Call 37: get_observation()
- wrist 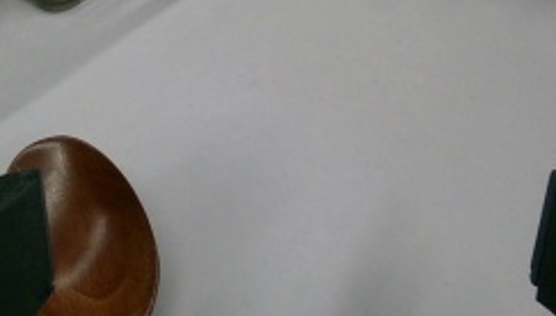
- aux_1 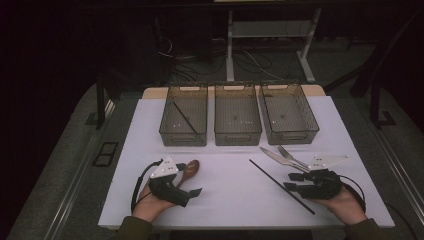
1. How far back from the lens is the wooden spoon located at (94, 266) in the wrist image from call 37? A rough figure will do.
13 cm
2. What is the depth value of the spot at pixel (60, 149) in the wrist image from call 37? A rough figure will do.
14 cm
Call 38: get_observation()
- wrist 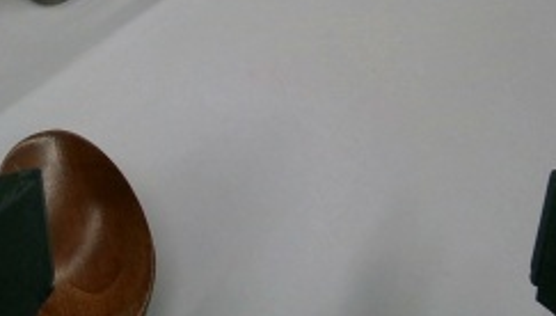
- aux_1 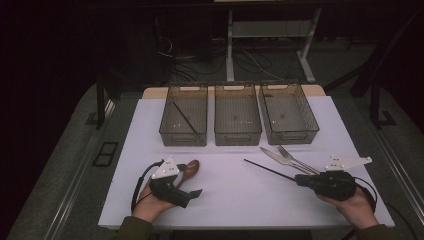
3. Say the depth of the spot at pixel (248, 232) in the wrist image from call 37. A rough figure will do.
16 cm
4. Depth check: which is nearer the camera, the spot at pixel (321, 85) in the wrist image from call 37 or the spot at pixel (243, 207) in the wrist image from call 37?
The spot at pixel (243, 207) in the wrist image from call 37
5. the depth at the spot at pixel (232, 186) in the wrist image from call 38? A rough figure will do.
17 cm
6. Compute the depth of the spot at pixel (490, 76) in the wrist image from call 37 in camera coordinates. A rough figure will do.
23 cm
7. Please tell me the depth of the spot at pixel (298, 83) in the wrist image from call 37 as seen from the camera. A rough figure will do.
21 cm
